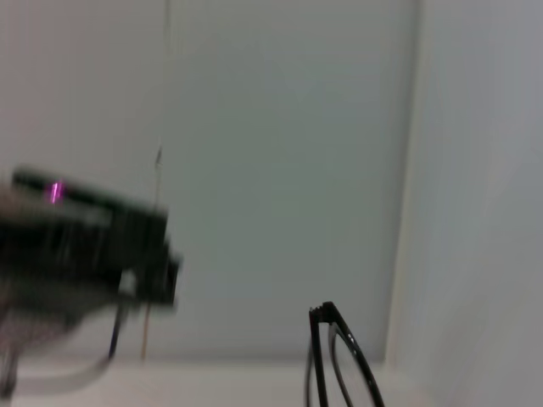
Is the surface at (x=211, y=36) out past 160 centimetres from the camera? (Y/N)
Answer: N.
